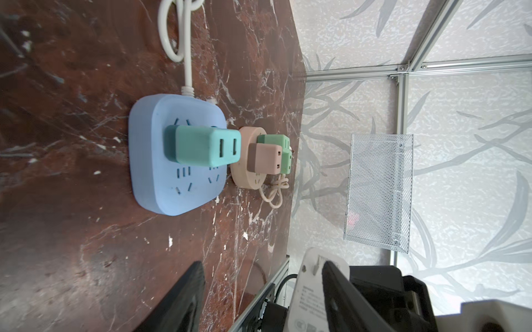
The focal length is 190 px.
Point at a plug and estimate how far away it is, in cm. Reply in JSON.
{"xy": [265, 155], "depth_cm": 27.0}
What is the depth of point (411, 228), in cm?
65.1
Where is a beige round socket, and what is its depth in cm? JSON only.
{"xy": [248, 180], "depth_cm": 29.2}
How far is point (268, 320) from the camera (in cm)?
44.2
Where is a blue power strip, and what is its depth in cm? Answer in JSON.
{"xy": [172, 187], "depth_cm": 15.6}
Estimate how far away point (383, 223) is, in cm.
61.9
